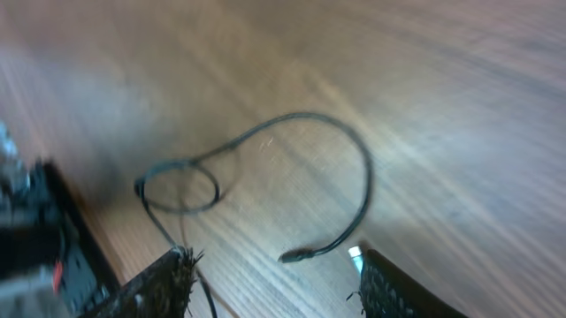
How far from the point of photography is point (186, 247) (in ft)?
1.131

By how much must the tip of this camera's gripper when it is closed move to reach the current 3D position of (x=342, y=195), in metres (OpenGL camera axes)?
(0.059, -0.002, -0.177)

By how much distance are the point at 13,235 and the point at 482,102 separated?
50.8cm

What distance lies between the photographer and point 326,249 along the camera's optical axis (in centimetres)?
27.4

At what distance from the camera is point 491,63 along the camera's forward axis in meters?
0.232

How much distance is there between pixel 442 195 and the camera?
0.237m

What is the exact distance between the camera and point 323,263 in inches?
10.79

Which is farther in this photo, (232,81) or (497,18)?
(232,81)

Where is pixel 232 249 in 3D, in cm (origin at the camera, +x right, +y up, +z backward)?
(-5.4, -10.2, -31.7)

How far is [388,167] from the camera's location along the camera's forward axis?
10.14 inches

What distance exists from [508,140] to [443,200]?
0.068m

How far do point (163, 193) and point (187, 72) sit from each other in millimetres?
158

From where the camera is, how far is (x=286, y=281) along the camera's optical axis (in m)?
0.288

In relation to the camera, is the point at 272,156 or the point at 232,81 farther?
the point at 232,81

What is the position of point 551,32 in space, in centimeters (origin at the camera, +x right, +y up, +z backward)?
(20.7, 9.6, -21.8)

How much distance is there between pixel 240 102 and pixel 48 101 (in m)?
0.407

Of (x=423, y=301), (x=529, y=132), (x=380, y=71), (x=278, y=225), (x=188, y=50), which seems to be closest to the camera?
(x=423, y=301)

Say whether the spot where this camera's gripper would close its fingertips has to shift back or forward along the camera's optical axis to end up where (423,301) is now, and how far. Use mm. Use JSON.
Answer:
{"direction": "back", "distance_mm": 34}

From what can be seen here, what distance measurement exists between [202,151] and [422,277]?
26.3 cm

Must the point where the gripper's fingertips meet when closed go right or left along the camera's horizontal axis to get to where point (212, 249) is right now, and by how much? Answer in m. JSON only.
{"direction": "left", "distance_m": 0.078}

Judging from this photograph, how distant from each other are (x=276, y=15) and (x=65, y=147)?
1.336 ft

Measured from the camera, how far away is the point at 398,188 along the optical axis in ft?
0.828

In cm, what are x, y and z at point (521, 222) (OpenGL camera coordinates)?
(18.2, -4.9, -21.4)

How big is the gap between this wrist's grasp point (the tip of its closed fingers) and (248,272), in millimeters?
231

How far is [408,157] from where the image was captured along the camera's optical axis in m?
0.251

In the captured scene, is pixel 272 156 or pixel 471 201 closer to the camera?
pixel 471 201

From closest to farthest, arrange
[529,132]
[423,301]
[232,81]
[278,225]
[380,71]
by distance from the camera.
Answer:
[423,301], [529,132], [380,71], [278,225], [232,81]
